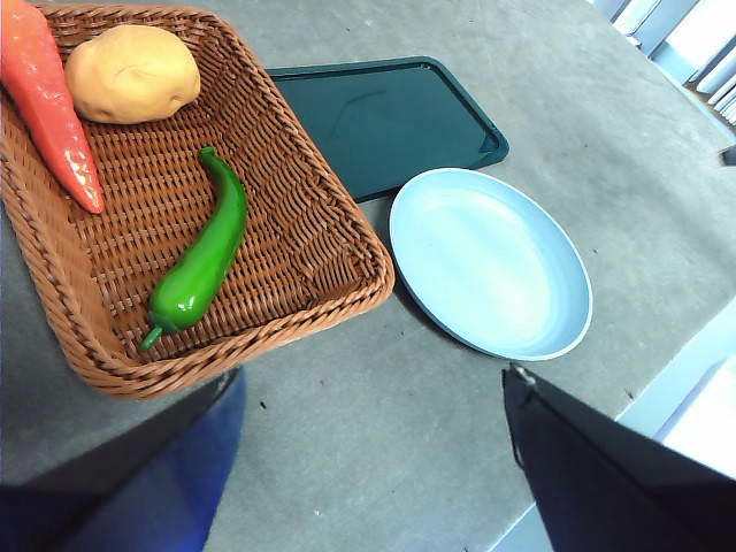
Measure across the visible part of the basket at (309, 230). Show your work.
Physical span ≈ 20.1 cm
Edge pixels: (18, 235), (297, 118)
Span in the image = sqrt((297 - 18)^2 + (235 - 118)^2) = 303 px
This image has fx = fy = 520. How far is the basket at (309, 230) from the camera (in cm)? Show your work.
Distance = focal length * physical span / span in the image = 520 * 20.1 / 303 = 34.5 cm
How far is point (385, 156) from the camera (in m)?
0.500
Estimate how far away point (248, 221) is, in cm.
39.2
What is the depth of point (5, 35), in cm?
32.1
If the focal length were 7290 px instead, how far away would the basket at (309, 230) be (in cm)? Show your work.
Distance = focal length * physical span / span in the image = 7290 * 20.1 / 303 = 483.6 cm
